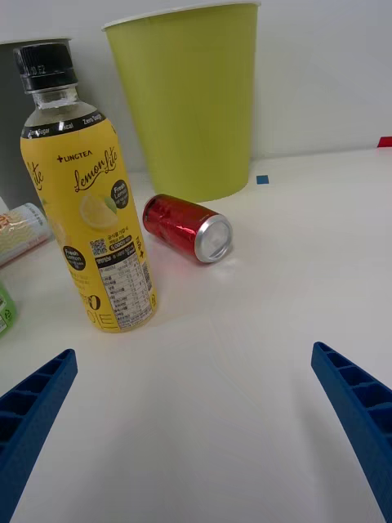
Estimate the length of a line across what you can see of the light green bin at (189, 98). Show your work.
Physical span ≈ 22.9 cm
Opposite edges: (179, 9), (205, 201)
Span in the image = √((205 − 179)² + (201 − 9)²) = 194 px
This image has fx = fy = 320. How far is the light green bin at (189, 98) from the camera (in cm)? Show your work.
Depth = focal length × physical span / span in the image = 320 × 22.9 / 194 = 37.8 cm
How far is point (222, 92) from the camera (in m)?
0.394
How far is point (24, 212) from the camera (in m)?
0.404
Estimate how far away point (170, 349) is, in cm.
25.3
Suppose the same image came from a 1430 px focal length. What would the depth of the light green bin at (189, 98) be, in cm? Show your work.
Depth = focal length × physical span / span in the image = 1430 × 22.9 / 194 = 168.8 cm
